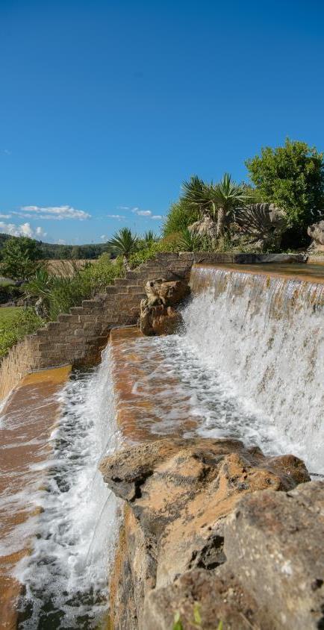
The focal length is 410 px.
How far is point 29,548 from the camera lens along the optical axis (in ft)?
11.0

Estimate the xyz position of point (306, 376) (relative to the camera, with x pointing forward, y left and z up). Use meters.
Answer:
(4.44, -1.55, -0.66)

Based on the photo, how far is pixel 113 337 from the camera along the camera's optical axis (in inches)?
349

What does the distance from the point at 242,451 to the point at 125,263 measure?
33.9 feet

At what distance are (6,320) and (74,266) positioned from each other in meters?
4.65

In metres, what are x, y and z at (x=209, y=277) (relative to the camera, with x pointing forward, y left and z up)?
(8.57, -0.98, 0.78)

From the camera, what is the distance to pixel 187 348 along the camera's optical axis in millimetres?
7957

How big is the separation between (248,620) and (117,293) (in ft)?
28.8

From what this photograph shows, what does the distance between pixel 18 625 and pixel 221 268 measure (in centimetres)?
657

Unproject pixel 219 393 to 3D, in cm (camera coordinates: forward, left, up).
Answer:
(550, -76, -104)

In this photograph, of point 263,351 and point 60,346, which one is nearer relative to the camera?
point 263,351

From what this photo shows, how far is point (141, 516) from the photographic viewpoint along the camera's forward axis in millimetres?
2174

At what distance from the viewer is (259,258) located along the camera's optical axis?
11.7 meters

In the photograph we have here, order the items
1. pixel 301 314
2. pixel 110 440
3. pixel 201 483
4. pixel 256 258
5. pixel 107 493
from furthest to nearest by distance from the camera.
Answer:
pixel 256 258 > pixel 301 314 > pixel 110 440 > pixel 107 493 > pixel 201 483

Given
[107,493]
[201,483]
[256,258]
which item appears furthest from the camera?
[256,258]

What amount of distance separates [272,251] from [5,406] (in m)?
11.7

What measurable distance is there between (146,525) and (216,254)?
9.01m

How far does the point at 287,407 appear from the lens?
14.8ft

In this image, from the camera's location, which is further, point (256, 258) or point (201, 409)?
point (256, 258)

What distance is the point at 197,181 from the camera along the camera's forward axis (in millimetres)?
14969

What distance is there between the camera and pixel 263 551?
1222 millimetres

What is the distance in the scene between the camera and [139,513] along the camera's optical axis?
221 cm
